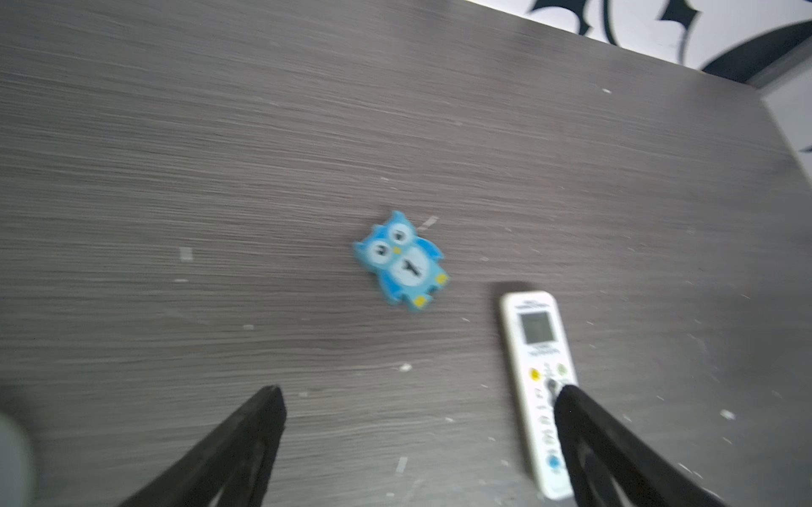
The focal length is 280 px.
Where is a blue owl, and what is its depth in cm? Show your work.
Location: (396, 254)
Edges: (372, 228), (429, 293)
Apparent size = √((429 - 372)² + (293 - 228)²) = 86 px
Actual size ≈ 6.6 cm
Depth = focal length · actual size / apparent size = 280 · 6.6 / 86 = 21.5 cm
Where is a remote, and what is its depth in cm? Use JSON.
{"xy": [531, 317], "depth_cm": 23.3}
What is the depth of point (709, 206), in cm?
38.1
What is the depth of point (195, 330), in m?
0.191
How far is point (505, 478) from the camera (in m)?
0.207
